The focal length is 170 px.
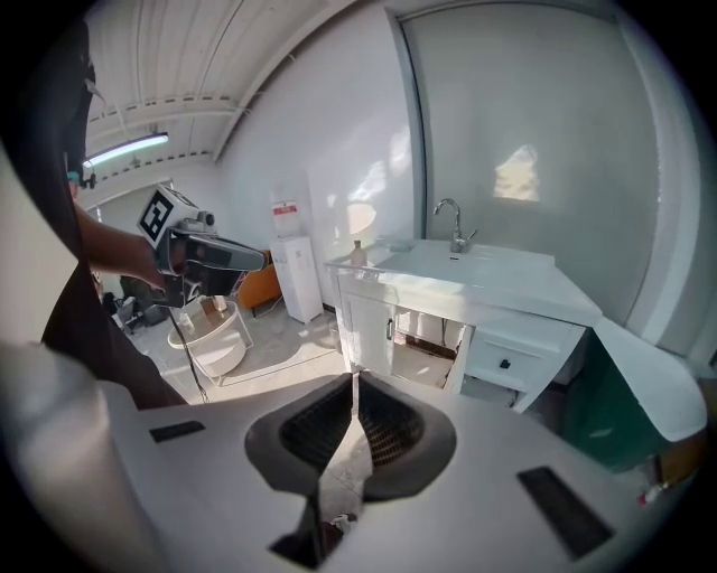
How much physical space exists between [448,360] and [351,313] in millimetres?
616

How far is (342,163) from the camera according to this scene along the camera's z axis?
1.016 m

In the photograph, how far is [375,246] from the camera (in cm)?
100.2

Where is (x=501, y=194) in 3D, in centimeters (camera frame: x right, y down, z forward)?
(75.1, -49.7, 66.5)

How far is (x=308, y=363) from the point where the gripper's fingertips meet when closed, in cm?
126.9

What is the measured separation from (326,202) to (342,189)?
19.2cm

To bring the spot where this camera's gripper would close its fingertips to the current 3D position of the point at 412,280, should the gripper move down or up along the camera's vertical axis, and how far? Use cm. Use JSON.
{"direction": "up", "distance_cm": 7.8}

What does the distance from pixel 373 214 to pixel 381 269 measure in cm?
61.6

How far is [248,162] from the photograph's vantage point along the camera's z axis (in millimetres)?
1722

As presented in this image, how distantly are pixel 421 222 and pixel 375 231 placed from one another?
300 mm

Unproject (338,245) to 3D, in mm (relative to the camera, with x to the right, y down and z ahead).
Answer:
(-160, -346, 1339)

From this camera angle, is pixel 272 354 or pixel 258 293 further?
pixel 258 293

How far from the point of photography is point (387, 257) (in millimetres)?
833

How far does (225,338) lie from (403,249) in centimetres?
154.1

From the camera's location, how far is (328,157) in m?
1.053

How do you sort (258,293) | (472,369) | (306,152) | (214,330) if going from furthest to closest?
(258,293), (306,152), (214,330), (472,369)

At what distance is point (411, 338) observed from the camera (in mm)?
1228

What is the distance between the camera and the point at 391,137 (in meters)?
0.756

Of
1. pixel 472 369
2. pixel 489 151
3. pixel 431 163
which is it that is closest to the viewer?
pixel 472 369

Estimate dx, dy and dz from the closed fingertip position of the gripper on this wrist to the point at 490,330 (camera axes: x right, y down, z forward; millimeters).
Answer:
(413, 78, 332)

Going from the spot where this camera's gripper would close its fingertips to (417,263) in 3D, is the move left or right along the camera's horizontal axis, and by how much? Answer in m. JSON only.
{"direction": "right", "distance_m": 0.268}

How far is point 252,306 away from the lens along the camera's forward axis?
1.791 m

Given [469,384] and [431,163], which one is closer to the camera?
[469,384]

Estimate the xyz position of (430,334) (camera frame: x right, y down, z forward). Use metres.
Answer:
(0.491, 0.313, 1.082)

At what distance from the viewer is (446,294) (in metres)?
0.479

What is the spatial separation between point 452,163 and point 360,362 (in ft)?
4.146
